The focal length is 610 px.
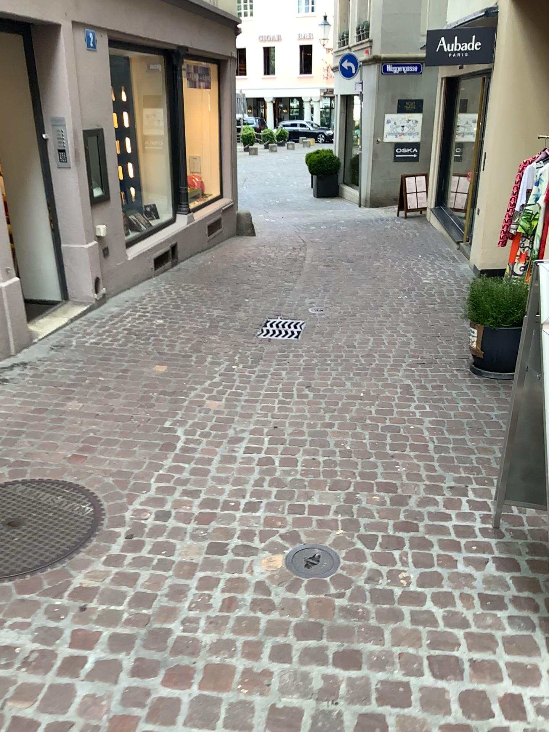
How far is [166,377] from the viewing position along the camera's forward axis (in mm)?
4316

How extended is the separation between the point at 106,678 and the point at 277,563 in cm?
76

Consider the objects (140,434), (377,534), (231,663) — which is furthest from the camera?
(140,434)

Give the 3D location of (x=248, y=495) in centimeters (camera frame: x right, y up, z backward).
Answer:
(-12, -65, -288)

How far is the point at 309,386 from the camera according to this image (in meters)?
4.20

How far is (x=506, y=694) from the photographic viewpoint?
1.76 meters

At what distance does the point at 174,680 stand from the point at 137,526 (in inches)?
34.2

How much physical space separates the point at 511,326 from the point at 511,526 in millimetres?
1913

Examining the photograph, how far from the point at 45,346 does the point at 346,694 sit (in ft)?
12.8

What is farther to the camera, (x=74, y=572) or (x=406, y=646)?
(x=74, y=572)

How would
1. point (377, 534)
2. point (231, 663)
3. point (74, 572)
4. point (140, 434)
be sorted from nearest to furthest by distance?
1. point (231, 663)
2. point (74, 572)
3. point (377, 534)
4. point (140, 434)

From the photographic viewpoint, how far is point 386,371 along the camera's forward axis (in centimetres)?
438

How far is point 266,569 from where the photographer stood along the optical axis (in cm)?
235

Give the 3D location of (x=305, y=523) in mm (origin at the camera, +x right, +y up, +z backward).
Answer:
(141, -716, -2639)

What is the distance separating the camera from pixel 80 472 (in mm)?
3057

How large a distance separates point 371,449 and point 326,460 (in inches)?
11.0

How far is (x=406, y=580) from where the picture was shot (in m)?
2.24

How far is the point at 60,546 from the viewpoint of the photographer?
248cm

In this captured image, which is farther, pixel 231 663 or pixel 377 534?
pixel 377 534

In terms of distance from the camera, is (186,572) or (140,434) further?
(140,434)

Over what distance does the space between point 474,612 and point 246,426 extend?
1.81 m

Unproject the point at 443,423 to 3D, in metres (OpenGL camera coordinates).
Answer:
(0.99, -0.38, -3.55)

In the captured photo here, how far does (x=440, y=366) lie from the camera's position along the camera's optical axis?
443cm
